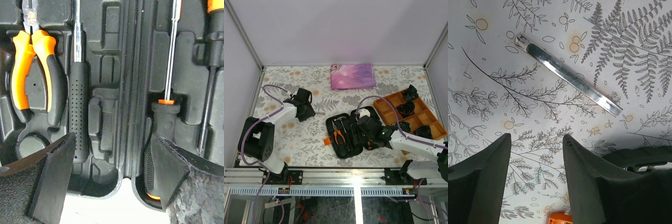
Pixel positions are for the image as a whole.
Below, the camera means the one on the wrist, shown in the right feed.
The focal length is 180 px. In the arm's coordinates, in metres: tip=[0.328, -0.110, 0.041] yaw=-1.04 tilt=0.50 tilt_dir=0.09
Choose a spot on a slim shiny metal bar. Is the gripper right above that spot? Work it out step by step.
Slim shiny metal bar: pixel (570, 77)
Where the gripper would land: (529, 119)
Offset right in the image ≈ 0.038 m
Offset up in the image ≈ 0.041 m
Image right, in the arm's axes = (cos(yaw), sin(yaw)) = (cos(-1.04), sin(-1.04)) = (0.506, -0.862)
Image up, in the arm's axes = (-sin(yaw), cos(yaw)) = (0.862, 0.506)
Move = offset right · image right + offset up · image up = 0.038 · (0.506, -0.862) + 0.041 · (0.862, 0.506) = (0.055, -0.012) m
Goal = tip + move = (0.328, -0.110) + (0.055, -0.012) = (0.383, -0.122) m
Length of the move = √(0.055² + (-0.012)²) = 0.056 m
Lined up (within 0.02 m)? 0.056 ≥ 0.02, so no
